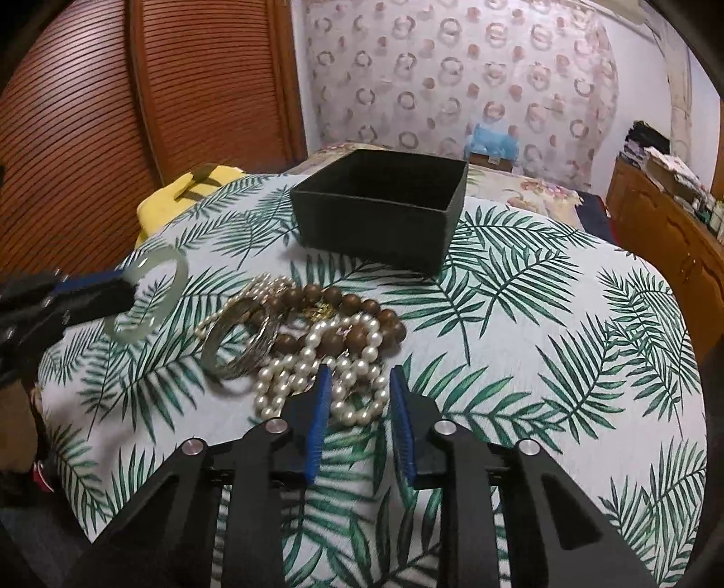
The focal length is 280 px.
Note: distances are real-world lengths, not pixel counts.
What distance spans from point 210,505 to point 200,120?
1113 mm

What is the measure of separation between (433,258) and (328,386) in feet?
0.419

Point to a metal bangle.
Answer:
[235, 339]

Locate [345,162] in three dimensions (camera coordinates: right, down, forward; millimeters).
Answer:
(-15, -151, 267)

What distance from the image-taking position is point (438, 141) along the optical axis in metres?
1.742

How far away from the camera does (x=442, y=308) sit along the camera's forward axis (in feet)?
0.609

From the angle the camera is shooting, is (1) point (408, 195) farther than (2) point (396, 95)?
No

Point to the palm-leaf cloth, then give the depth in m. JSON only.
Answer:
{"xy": [566, 339], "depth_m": 0.155}

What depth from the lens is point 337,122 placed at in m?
1.905

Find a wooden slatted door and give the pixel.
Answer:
(113,113)

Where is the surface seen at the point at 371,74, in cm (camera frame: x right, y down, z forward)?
(8.1, -169.0, 152.1)

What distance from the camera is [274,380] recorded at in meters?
0.142

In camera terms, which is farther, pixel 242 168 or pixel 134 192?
pixel 242 168

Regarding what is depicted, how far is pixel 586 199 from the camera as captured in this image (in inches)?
36.66

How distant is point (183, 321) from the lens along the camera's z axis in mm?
196

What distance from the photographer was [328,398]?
10.3 centimetres

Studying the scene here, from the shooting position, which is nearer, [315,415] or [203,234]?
[315,415]

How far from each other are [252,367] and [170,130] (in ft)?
3.160

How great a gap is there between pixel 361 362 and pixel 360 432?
37mm

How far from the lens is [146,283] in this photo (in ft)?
0.787
